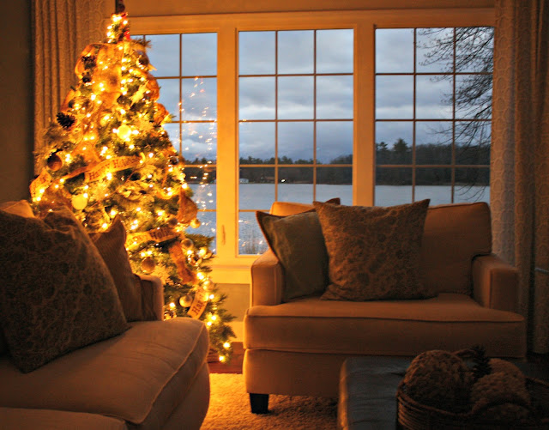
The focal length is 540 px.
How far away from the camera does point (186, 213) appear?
3400 millimetres

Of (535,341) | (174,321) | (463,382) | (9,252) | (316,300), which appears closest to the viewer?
(463,382)

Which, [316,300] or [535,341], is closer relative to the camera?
[316,300]

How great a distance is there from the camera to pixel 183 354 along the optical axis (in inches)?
80.1

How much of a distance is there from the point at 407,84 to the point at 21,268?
3.29m

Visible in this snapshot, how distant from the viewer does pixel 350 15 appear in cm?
408

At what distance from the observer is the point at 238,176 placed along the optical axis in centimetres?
426

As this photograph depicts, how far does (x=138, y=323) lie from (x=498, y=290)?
1706 mm

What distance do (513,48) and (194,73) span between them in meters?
2.38

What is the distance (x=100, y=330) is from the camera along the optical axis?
1938mm

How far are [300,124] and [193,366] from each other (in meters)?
2.58

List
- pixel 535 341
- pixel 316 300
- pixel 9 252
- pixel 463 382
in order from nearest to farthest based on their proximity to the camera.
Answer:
pixel 463 382
pixel 9 252
pixel 316 300
pixel 535 341

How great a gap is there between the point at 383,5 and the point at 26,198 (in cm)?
312

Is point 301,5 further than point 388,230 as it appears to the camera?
Yes

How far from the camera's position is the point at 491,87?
4129 millimetres

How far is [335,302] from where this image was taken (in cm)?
274

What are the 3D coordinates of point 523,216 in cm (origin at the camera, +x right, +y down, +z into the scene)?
(174, 1, 378)

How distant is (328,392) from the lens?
2549mm

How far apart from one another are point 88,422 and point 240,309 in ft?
9.40

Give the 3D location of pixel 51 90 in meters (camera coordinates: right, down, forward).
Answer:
(-1.71, -0.95, 4.15)

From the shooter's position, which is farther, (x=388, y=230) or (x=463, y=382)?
(x=388, y=230)

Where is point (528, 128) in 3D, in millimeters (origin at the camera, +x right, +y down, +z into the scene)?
(1787, -609, 3803)

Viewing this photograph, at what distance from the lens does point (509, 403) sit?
1250 mm
